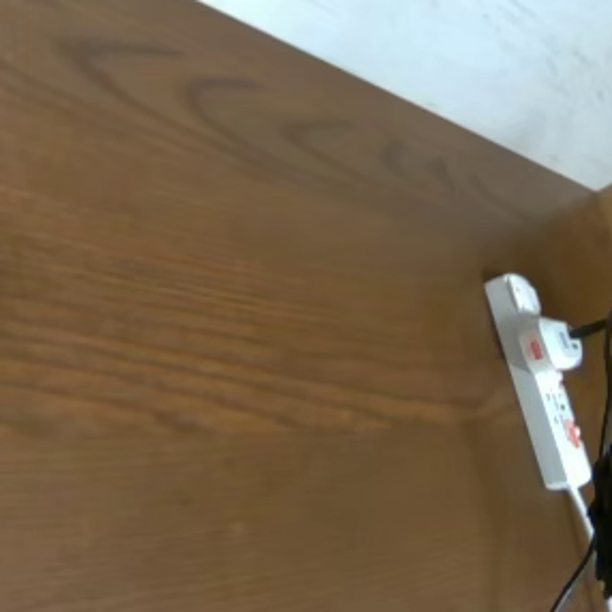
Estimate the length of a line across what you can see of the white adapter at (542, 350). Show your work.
Real span: about 20.1 cm
Edges: (520, 277), (584, 483)
Span in the image = sqrt((584 - 520)^2 + (483 - 277)^2) = 216 px
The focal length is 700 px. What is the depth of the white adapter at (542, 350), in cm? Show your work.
Depth = focal length * real span / span in the image = 700 * 20.1 / 216 = 65.1 cm
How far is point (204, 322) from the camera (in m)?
0.441
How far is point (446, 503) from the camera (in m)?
0.529
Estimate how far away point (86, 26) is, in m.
0.477
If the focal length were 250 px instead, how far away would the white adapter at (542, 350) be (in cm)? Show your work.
Depth = focal length * real span / span in the image = 250 * 20.1 / 216 = 23.3 cm
